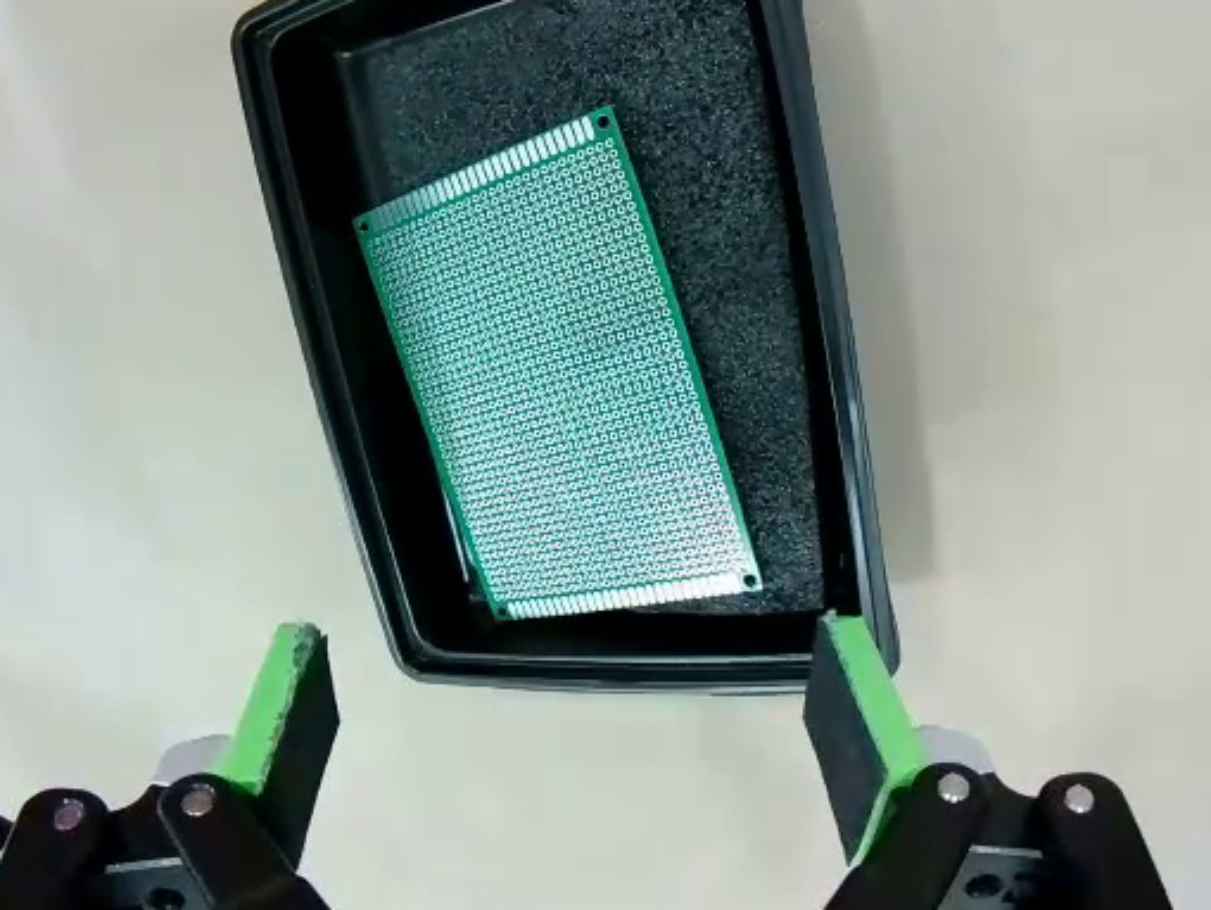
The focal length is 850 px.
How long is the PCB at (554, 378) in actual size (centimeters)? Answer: 12 cm.
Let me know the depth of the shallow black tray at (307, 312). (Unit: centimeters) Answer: 21 cm.
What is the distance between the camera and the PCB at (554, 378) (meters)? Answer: 0.21 m.
